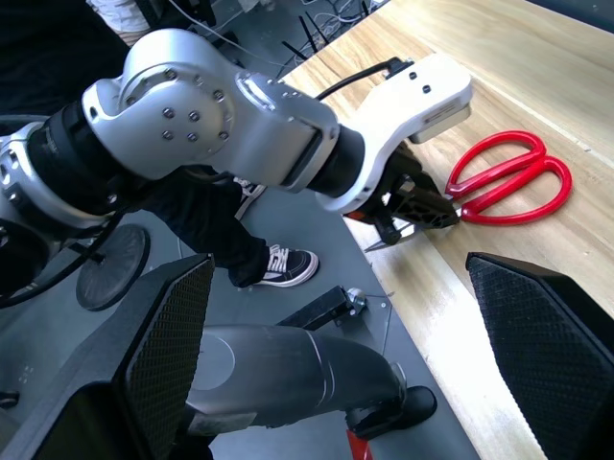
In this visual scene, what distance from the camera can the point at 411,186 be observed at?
0.251m

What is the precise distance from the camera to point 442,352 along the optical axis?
270mm

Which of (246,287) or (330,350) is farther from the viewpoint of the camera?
(246,287)

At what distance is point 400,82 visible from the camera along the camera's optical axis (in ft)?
0.771

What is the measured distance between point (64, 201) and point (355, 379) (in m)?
0.394

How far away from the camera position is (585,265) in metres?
0.252

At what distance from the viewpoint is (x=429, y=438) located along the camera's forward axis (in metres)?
0.895

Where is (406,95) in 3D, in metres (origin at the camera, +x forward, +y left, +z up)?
(0.228, -0.063, 0.080)

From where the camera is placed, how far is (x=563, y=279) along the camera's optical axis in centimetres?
7.5

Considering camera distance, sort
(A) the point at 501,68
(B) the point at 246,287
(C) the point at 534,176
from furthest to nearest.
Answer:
1. (B) the point at 246,287
2. (A) the point at 501,68
3. (C) the point at 534,176

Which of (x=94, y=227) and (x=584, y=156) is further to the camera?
(x=584, y=156)

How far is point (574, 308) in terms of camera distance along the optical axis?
0.067m

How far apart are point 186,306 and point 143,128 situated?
0.416 ft

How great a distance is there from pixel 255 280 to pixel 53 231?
118.5 cm

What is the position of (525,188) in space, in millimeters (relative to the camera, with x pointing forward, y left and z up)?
(300, -177, 32)

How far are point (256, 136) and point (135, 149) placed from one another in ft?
0.197

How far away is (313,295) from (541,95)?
1103 mm

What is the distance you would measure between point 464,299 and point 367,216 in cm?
9.8

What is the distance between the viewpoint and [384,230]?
10.44 inches

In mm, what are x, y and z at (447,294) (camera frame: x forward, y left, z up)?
(288, -110, -50)

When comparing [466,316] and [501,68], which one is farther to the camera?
[501,68]

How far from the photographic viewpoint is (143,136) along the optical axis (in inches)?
7.17

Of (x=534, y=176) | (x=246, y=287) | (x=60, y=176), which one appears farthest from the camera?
(x=246, y=287)
